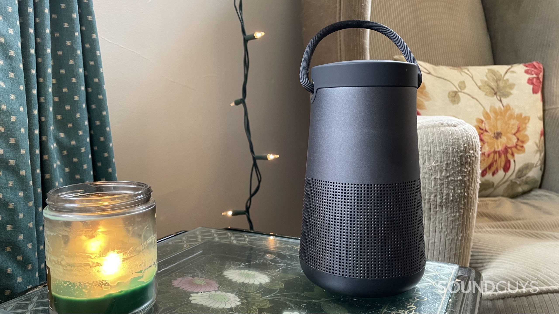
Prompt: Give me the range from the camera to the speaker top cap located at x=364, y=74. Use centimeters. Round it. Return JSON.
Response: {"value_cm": 45}

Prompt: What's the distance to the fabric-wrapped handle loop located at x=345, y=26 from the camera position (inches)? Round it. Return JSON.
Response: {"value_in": 20}

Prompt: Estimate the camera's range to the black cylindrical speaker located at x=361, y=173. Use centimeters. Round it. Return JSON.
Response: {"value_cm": 45}

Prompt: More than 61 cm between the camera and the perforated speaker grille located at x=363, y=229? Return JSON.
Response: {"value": false}

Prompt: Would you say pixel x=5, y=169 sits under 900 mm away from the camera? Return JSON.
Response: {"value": true}

